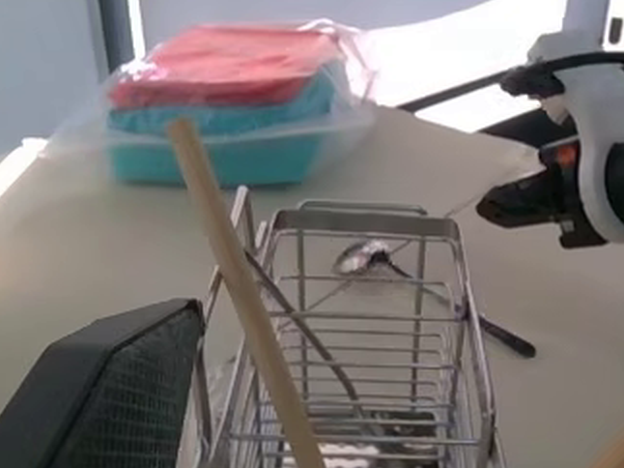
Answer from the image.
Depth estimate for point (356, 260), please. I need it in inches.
The camera is 22.2 inches from point (356, 260).

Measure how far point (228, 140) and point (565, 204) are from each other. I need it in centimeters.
I'd say 31.1 centimeters.

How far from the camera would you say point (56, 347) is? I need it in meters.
It's 0.079 meters away.

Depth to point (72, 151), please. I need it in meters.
Around 0.716 meters.

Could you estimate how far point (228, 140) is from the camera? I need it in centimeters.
Somewhere near 63.7 centimeters.

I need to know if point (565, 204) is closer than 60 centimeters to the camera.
Yes

